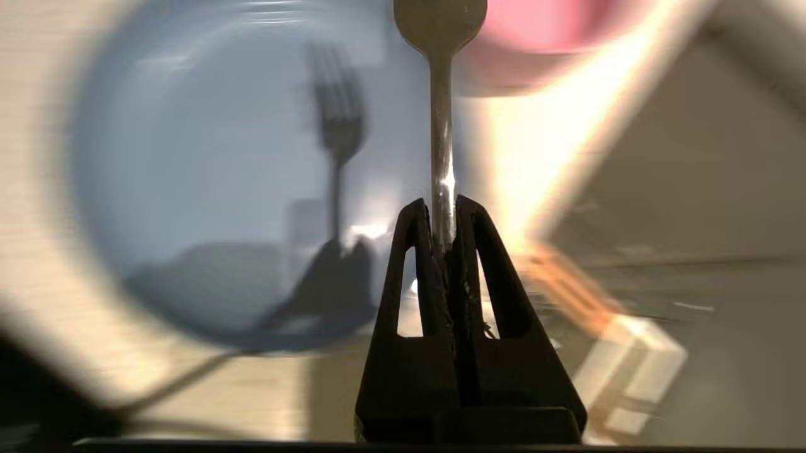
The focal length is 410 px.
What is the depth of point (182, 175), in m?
0.215
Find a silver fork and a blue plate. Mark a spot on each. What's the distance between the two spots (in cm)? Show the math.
Silver fork: pixel (337, 85), depth ≈ 22.6 cm
Blue plate: pixel (203, 162), depth ≈ 21.7 cm
Difference in the image plane ≈ 8.3 cm
Depth difference = 22.6 − 21.7 = 0.9 cm
Total distance = √(difference in the image plane² + depth difference²) = √(8.3² + 0.9²) = 8.3 cm
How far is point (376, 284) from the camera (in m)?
0.225
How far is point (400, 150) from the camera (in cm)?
22.9
